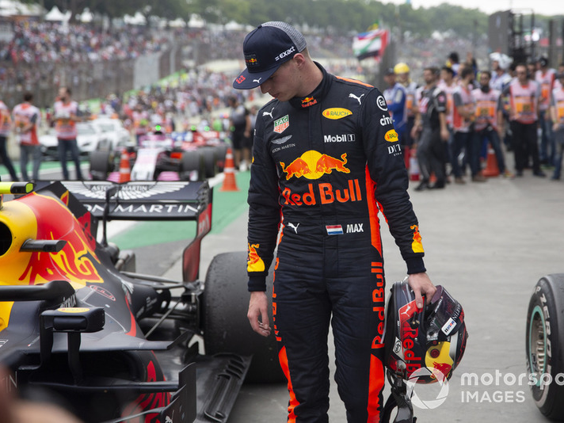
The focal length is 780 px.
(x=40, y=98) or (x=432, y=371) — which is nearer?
(x=432, y=371)

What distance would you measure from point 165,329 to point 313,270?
2.20 meters

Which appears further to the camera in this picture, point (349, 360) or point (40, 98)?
point (40, 98)

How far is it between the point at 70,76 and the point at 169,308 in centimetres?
4791

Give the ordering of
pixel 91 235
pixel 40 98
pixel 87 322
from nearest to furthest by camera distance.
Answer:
pixel 87 322
pixel 91 235
pixel 40 98

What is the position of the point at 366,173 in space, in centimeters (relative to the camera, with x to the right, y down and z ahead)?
(34, -15, 308)

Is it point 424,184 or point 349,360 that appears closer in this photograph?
point 349,360

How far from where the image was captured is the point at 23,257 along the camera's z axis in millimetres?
3550

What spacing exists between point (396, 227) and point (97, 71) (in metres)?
55.8

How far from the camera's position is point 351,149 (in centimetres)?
304

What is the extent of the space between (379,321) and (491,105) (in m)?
11.7

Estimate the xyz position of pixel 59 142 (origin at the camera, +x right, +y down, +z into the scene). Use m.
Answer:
(-4.46, -1.38, 15.56)

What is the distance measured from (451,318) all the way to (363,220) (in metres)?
0.51

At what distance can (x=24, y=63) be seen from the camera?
44016mm

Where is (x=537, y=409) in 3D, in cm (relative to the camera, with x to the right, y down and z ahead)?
(137, 106, 416)

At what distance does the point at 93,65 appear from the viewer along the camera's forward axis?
55.7m

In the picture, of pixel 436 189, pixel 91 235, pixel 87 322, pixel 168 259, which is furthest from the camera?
pixel 436 189

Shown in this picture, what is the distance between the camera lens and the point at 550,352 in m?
3.77

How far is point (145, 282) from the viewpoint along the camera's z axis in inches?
218

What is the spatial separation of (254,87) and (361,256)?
2.53ft

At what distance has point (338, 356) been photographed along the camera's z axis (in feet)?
10.2

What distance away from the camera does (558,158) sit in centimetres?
1400

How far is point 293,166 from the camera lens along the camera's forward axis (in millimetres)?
3084
